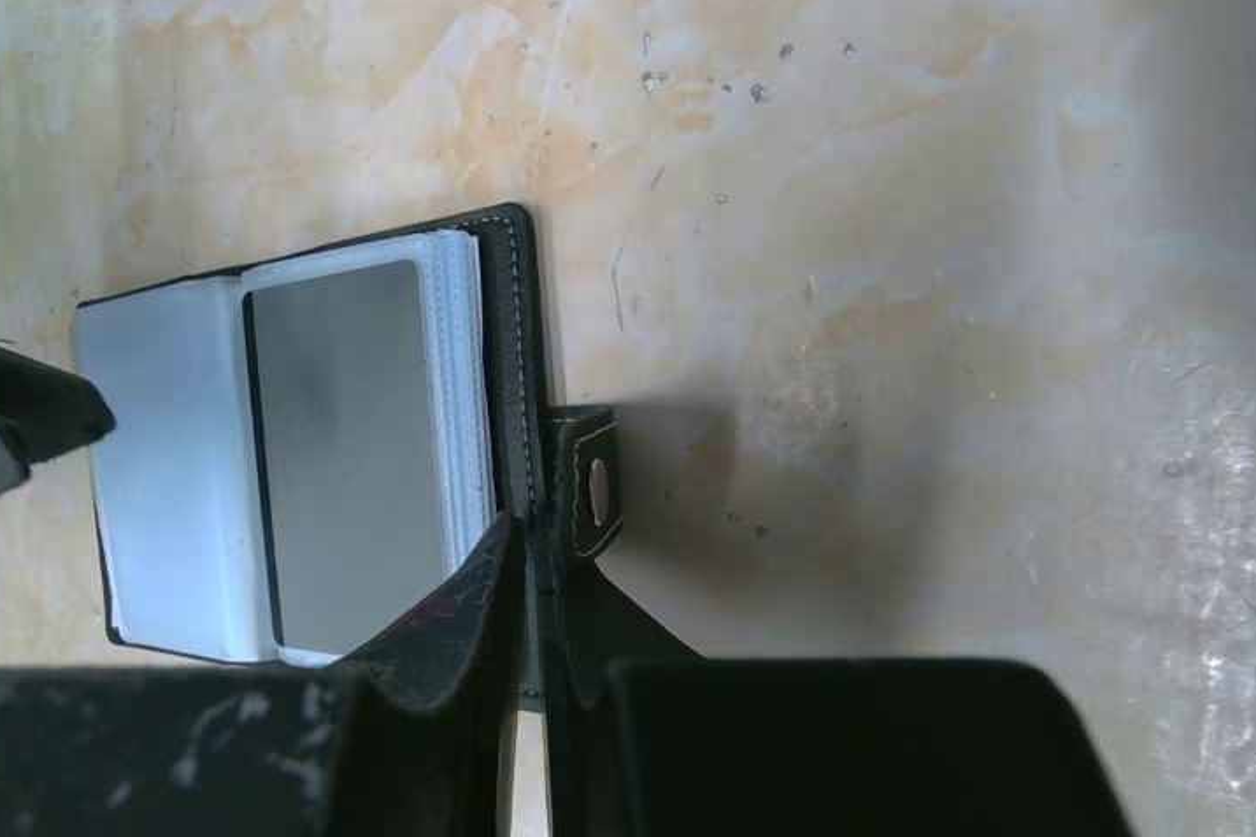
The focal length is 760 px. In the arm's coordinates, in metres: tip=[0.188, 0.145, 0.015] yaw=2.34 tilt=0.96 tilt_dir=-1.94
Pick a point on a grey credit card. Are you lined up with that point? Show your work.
Grey credit card: at (337, 358)
Where the gripper would land if it went straight down: (551, 521)
Error right in the image: about -0.048 m
Error up in the image: about 0.032 m
Image right, in the arm's axes = (cos(yaw), sin(yaw)) = (cos(2.34), sin(2.34)) = (-0.696, 0.718)
Image up, in the arm's axes = (-sin(yaw), cos(yaw)) = (-0.718, -0.696)
Move = error right * image right + error up * image up = -0.048 * (-0.696, 0.718) + 0.032 * (-0.718, -0.696) = (0.010, -0.057) m
Target = tip + move = (0.188, 0.145) + (0.010, -0.057) = (0.198, 0.088) m
Distance to move = sqrt(0.010^2 + (-0.057)^2) = 0.058 m
Lined up (within 0.02 m)? 0.058 >= 0.02, so no
